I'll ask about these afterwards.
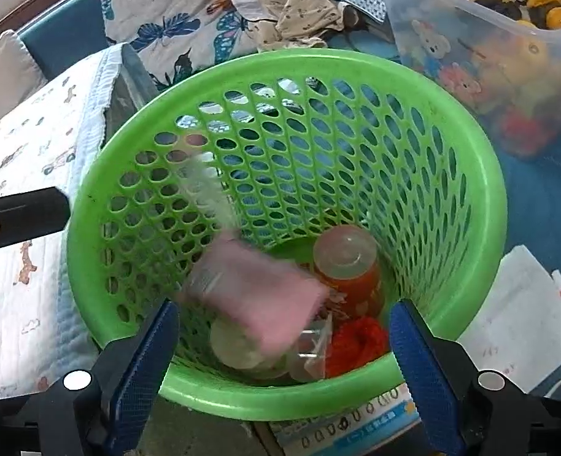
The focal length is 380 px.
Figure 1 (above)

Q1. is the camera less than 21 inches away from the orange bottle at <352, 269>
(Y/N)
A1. Y.

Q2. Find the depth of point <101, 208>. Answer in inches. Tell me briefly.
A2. The camera is 9.5 inches from point <101, 208>.

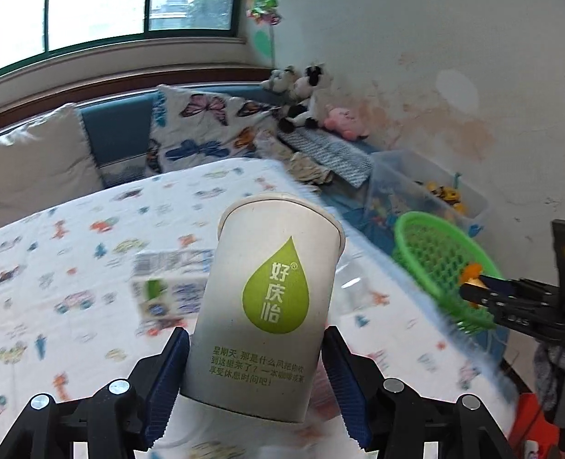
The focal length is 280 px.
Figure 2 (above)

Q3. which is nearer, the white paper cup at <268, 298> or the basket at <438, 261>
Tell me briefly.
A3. The closer one is the white paper cup.

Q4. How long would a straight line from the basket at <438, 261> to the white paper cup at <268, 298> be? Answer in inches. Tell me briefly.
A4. Around 22.8 inches, point to point.

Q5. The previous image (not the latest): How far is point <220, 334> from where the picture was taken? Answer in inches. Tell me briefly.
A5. The camera is 11.5 inches from point <220, 334>.

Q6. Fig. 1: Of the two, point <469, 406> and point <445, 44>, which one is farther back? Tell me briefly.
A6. It would be point <445, 44>.

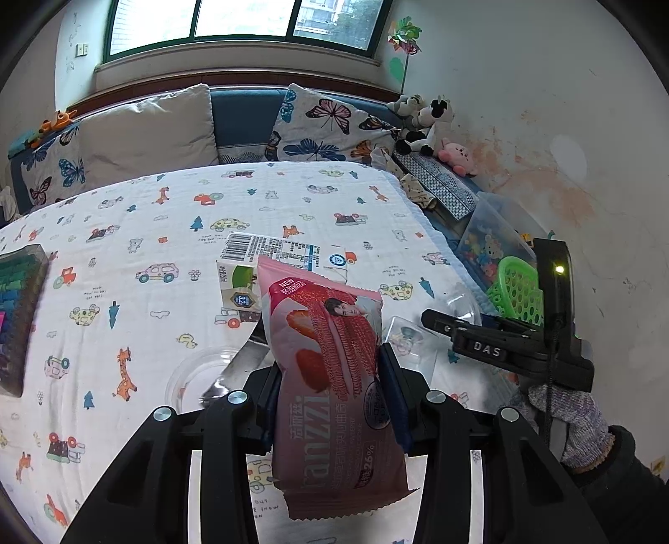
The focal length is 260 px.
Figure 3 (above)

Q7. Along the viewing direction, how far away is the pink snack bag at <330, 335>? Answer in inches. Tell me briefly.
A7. It's roughly 4.0 inches from the lens.

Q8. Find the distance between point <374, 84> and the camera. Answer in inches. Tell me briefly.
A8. 57.0 inches, roughly.

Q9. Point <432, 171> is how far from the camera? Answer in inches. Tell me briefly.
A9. Maybe 41.5 inches.

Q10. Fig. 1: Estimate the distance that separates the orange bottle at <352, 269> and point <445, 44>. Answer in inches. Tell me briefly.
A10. Around 17.7 inches, point to point.

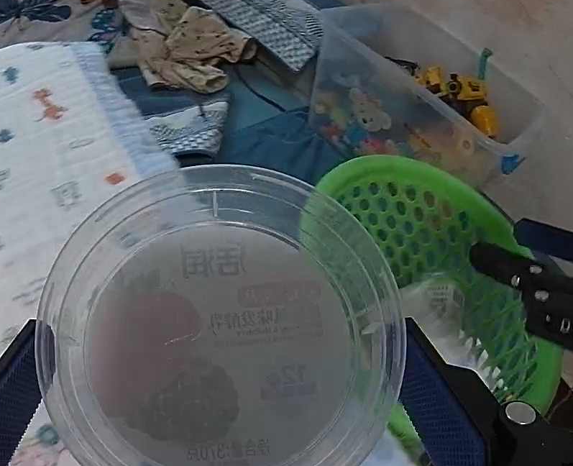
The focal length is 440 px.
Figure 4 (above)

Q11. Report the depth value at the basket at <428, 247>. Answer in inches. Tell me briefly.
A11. Maybe 18.2 inches.

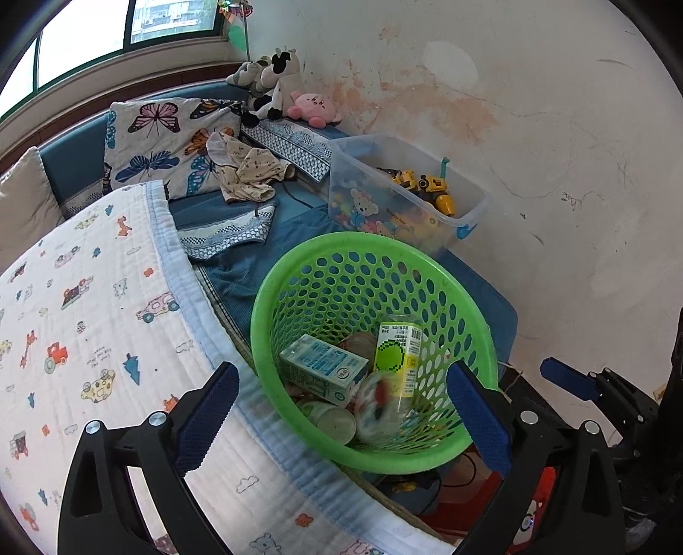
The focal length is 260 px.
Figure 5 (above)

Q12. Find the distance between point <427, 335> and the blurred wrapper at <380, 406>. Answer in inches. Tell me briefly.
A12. That's roughly 5.0 inches.

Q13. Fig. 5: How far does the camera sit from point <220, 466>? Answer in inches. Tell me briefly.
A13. The camera is 5.9 inches from point <220, 466>.

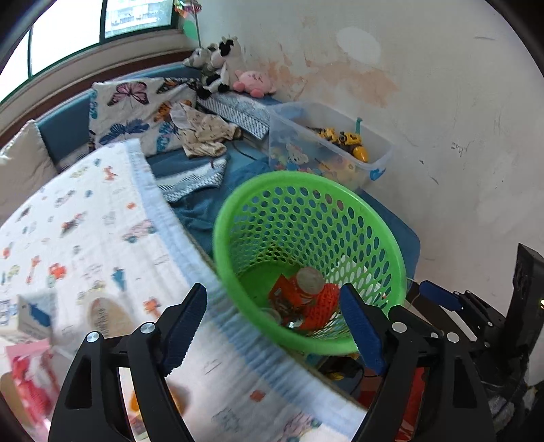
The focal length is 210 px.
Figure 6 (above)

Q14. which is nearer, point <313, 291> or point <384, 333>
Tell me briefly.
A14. Should be point <384, 333>.

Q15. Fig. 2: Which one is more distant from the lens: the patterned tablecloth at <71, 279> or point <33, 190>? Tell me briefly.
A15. Point <33, 190>, I'd say.

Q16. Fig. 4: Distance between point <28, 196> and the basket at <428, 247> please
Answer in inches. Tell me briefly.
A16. It comes to 15.3 inches.

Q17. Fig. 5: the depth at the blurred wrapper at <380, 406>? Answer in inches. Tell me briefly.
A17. Depth: 11.8 inches.

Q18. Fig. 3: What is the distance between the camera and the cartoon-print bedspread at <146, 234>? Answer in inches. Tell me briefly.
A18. I'd say 10.5 inches.

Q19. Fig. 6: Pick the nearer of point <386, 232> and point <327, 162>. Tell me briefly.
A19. Point <386, 232>, by the look of it.

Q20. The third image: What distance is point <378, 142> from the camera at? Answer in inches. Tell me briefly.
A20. Roughly 42.0 inches.

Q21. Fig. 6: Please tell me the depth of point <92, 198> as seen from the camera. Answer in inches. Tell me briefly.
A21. Looks like 9.7 inches.

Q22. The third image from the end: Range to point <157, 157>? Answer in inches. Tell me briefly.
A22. I'd estimate 13.4 inches.

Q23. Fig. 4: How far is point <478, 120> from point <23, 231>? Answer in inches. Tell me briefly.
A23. 31.0 inches or so.

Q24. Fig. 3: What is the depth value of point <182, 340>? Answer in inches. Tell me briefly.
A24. 7.9 inches from the camera.

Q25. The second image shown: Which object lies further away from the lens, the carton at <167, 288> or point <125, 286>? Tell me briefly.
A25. Point <125, 286>, it's more distant.

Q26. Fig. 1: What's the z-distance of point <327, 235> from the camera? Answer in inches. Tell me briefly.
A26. I'd say 13.0 inches.

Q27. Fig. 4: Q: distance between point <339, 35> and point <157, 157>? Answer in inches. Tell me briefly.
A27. Roughly 20.4 inches in a straight line.

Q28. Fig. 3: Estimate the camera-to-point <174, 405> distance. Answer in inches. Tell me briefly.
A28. 6.4 inches.

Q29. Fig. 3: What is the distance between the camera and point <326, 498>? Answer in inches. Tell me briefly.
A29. Approximately 2.9 inches.

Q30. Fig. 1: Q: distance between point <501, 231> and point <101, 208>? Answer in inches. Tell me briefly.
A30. I get 9.7 inches.

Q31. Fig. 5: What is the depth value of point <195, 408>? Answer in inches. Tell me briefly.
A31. That's 2.9 inches.

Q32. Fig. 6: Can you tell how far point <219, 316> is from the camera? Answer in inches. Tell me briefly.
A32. Roughly 7.4 inches from the viewpoint.

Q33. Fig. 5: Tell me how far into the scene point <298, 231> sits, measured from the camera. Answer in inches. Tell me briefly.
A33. 29.8 inches or so.

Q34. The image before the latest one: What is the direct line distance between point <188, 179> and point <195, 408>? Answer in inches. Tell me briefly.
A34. That's roughly 37.1 inches.

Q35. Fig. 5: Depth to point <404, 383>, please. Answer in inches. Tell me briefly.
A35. About 12.3 inches from the camera.

